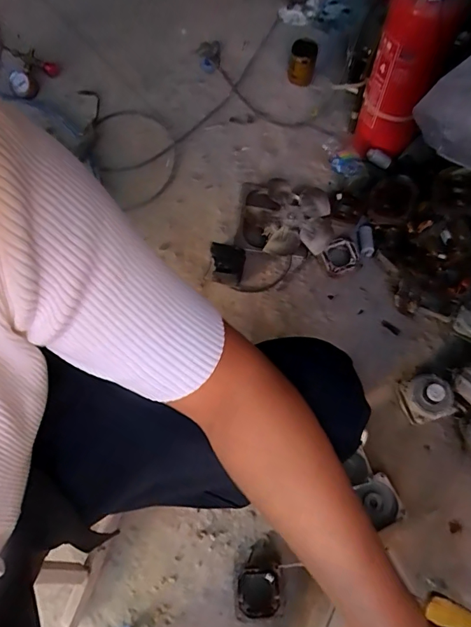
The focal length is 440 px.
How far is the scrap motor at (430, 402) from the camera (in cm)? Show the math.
Opposite edges: (400, 405), (452, 390)
True size ~ 10.2 cm
Size in the image = sqrt((452 - 400)**2 + (405 - 390)**2) = 54 px
Distance = focal length * true size / size in the image = 440 * 10.2 / 54 = 83.1 cm
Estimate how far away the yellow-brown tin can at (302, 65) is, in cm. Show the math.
Opposite edges: (306, 38), (297, 85)
True size ~ 12.1 cm
Size in the image = sqrt((306 - 297)**2 + (85 - 38)**2) = 48 px
Distance = focal length * true size / size in the image = 440 * 12.1 / 48 = 110.9 cm
